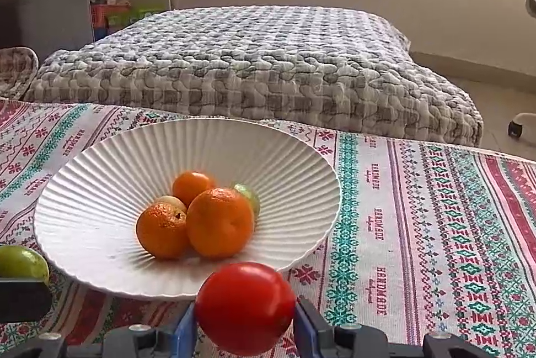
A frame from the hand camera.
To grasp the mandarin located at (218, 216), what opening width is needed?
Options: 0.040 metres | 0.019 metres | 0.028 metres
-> 0.040 metres
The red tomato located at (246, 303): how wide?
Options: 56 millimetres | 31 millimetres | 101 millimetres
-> 31 millimetres
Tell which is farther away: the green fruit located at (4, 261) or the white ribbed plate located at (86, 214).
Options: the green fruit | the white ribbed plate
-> the white ribbed plate
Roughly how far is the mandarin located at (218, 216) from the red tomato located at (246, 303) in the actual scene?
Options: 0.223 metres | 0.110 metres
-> 0.110 metres
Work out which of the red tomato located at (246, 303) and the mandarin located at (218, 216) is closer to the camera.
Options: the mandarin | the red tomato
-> the red tomato
